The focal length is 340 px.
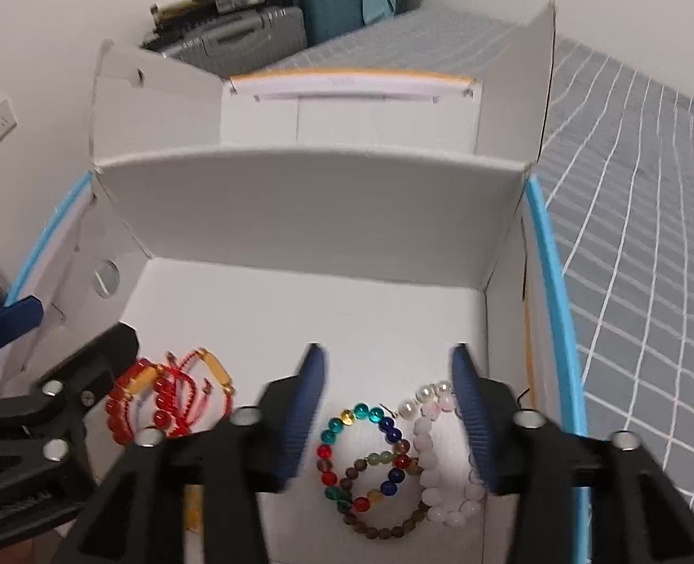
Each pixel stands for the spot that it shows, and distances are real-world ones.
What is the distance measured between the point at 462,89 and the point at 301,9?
73.2 centimetres

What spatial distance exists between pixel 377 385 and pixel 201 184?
186mm

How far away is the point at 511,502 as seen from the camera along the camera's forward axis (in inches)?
4.97

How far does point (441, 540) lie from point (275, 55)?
1.003 m

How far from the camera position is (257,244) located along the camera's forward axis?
10.34 inches

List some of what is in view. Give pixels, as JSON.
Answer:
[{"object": "grey checked bed", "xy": [685, 270]}]

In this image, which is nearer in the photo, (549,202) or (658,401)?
(658,401)

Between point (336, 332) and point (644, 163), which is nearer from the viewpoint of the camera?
point (336, 332)

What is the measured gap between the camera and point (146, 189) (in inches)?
9.11

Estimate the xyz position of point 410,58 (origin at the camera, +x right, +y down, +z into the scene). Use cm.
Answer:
(13.4, -52.3, 65.8)

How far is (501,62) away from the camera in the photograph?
0.799 feet

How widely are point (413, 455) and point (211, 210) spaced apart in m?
0.222

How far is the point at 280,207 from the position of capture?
22.5cm

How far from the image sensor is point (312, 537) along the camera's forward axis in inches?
6.50

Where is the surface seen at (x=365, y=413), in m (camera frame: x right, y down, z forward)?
(0.010, 0.085, 0.206)

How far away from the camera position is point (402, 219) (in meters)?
0.213

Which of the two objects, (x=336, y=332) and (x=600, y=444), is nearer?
(x=600, y=444)

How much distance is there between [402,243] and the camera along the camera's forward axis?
0.231m
